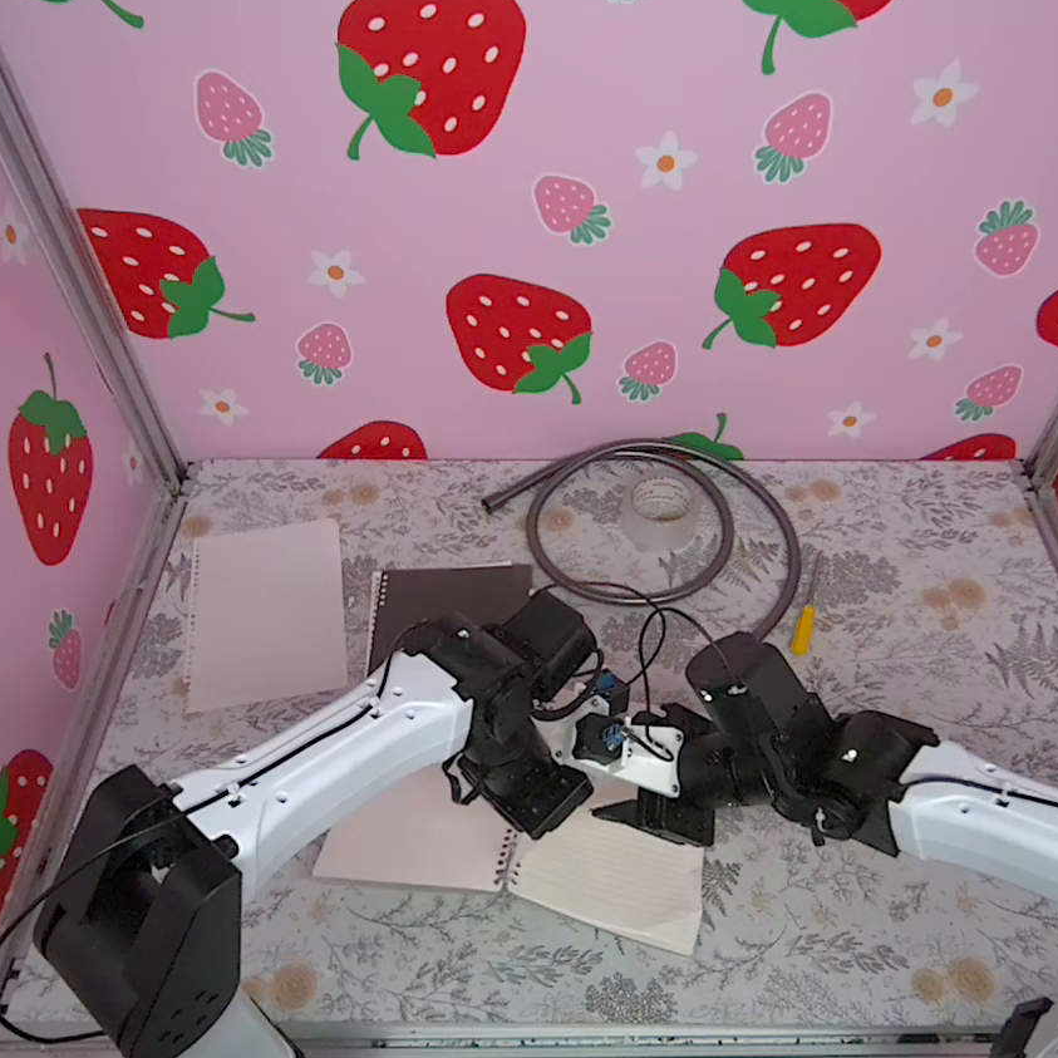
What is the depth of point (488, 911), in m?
0.87
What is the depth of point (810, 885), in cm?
88.1
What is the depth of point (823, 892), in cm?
88.2
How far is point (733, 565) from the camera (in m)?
1.14
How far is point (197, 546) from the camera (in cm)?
115.2
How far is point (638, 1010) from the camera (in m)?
0.81
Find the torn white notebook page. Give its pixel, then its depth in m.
(266, 606), 1.096 m
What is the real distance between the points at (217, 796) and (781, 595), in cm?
77.5
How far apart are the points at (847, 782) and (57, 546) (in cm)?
87.1
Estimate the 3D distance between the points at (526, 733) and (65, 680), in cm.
62.8
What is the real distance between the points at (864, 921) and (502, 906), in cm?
34.1
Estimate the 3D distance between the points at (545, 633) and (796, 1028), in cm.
44.2
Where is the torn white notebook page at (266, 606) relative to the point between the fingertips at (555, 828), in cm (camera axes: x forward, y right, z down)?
28.5, -34.7, -18.0
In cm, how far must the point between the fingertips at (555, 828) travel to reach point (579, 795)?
10.8
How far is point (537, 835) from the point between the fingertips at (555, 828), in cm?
10.9
